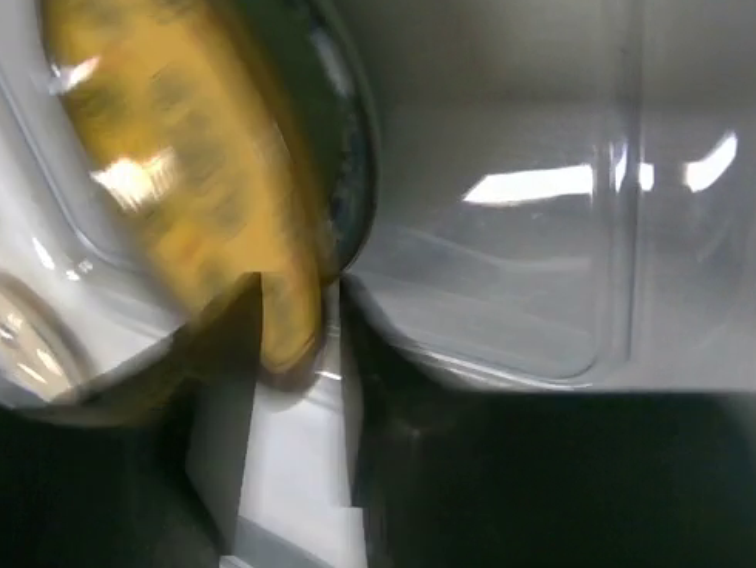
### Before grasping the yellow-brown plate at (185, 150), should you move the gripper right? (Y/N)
N

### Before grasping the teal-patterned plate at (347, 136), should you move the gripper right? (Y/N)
Y

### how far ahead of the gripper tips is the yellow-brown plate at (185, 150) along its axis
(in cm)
I'd say 4.9 centimeters.

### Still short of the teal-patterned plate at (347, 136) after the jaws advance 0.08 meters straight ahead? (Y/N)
N

